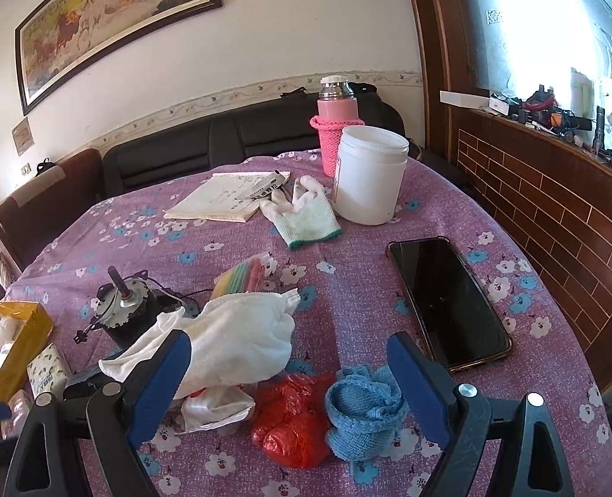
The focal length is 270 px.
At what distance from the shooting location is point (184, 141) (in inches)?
53.35

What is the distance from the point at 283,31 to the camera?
122.4 cm

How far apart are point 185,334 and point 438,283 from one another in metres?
0.217

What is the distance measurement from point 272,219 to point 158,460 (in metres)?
0.293

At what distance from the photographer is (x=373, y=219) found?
32.7cm

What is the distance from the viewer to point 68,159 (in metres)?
1.193

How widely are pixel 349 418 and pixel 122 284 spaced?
19.7cm

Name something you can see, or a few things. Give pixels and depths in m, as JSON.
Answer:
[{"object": "white towel", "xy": [232, 341], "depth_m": 0.133}, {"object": "phone", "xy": [447, 302], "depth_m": 0.211}, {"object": "blue cloth", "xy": [363, 412], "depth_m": 0.118}, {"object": "red bag", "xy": [293, 420], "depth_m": 0.126}]

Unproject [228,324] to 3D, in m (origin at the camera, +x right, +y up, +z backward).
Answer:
(-0.042, -0.042, -0.140)

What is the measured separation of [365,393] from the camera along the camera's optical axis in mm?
124

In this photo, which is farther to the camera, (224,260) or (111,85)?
(111,85)

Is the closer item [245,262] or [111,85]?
[245,262]

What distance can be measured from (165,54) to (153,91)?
264 mm

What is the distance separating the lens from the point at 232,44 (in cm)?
124.1

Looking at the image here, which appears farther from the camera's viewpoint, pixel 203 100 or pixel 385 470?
pixel 203 100

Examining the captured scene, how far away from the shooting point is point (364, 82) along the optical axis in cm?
141.9

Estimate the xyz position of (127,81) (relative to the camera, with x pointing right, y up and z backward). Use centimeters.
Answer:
(-116.7, 114.5, -124.8)

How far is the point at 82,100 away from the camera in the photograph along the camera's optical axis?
123.0 cm
